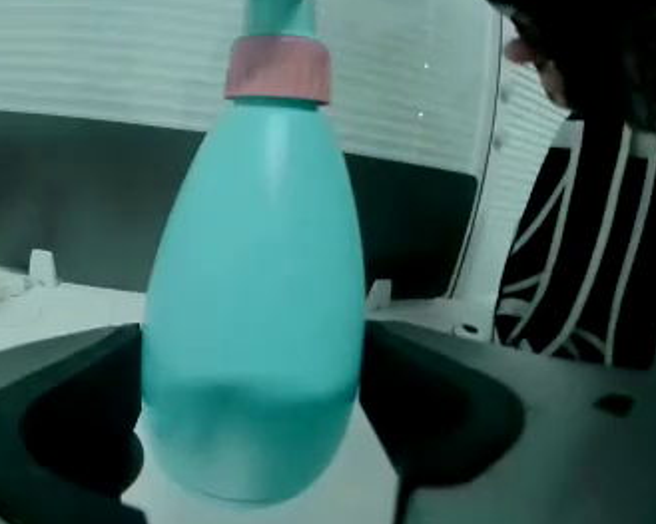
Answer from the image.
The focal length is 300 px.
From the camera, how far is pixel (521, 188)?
Roughly 64.3 centimetres.
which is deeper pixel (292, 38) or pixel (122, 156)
That's pixel (122, 156).
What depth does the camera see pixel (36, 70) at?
Pixel (36, 70) sits about 23.3 centimetres away.
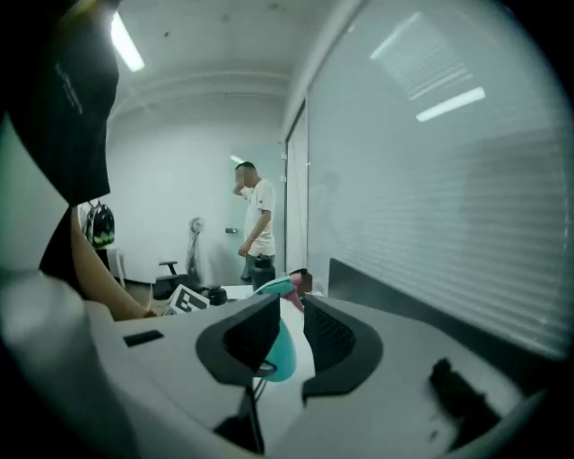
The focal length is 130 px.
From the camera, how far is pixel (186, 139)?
Roughly 156.4 centimetres.
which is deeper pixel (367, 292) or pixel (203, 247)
That's pixel (203, 247).
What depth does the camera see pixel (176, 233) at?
Pixel (176, 233) sits about 169.2 centimetres away.
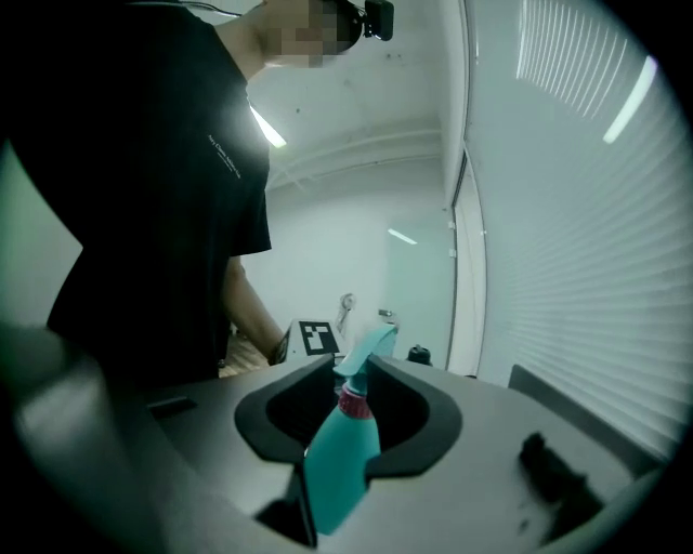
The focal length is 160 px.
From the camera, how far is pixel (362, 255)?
Roughly 216.9 centimetres.
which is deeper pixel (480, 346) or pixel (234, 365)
That's pixel (234, 365).
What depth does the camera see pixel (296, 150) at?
Pixel (296, 150) sits about 212.6 centimetres away.
